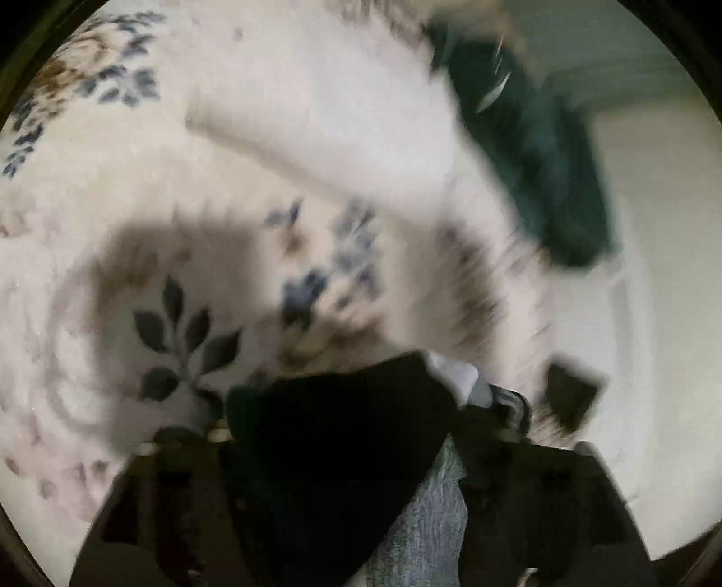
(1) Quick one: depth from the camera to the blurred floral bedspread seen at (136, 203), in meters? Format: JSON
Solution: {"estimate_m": 0.112}
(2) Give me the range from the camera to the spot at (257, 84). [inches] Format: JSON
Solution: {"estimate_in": 5.5}
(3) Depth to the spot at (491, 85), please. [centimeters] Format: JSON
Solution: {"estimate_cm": 35.7}
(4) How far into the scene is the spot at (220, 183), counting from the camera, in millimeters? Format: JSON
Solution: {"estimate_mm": 153}
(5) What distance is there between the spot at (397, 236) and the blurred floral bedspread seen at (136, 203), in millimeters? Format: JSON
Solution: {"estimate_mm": 226}
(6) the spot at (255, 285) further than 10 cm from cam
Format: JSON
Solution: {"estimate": true}
